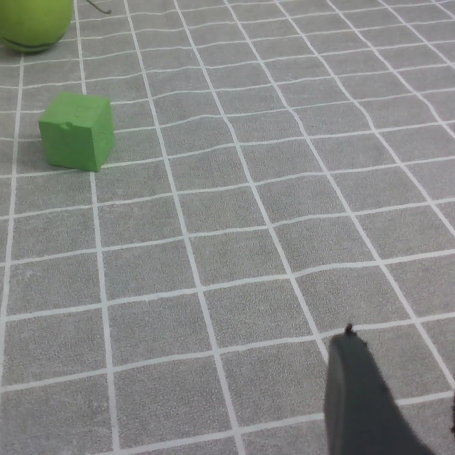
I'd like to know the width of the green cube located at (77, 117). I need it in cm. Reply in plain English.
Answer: In reality, the green cube located at (77, 117) is 4.7 cm wide.
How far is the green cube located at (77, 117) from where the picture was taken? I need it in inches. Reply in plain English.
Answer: Seen from the camera, the green cube located at (77, 117) lies at a depth of 13.5 in.
